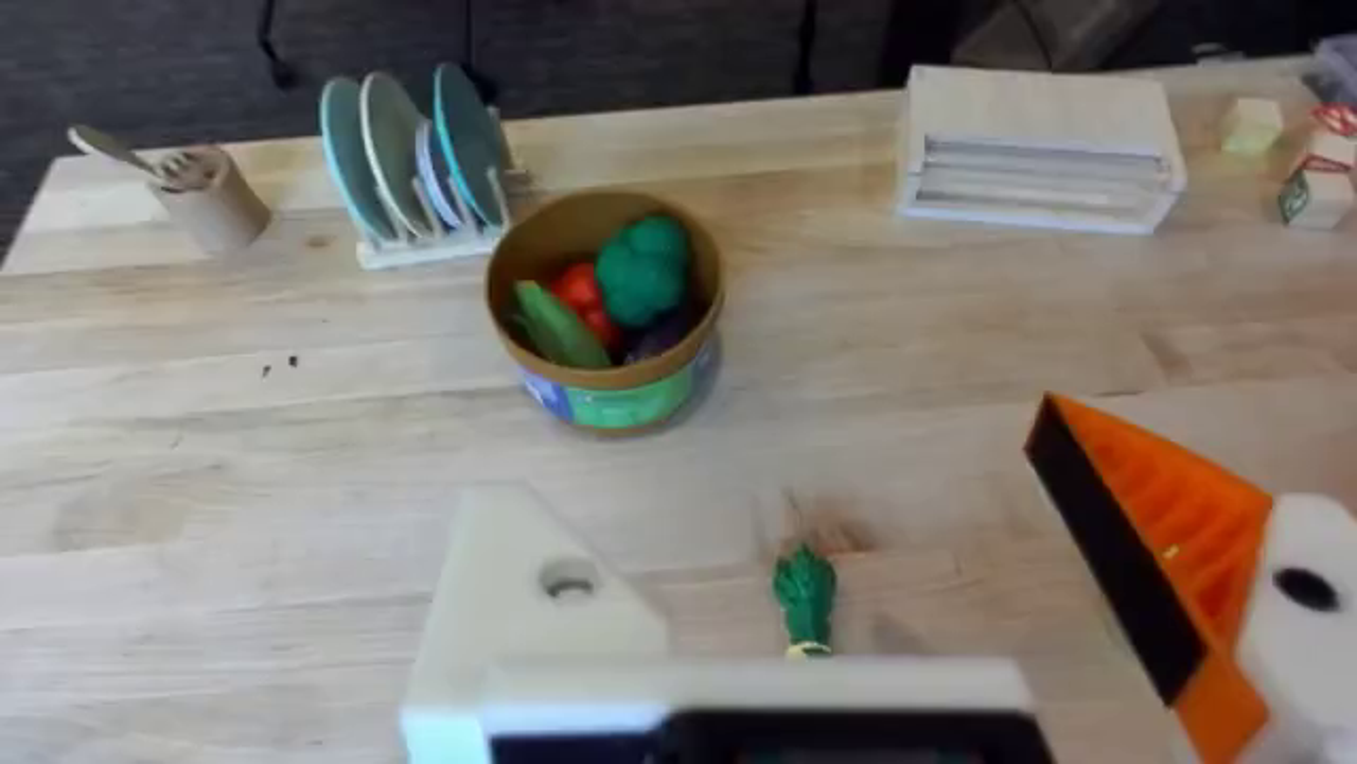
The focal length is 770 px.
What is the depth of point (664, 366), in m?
0.42
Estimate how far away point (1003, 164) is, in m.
0.57
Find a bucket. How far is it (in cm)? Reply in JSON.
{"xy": [624, 400], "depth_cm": 43.9}
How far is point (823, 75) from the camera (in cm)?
198.6
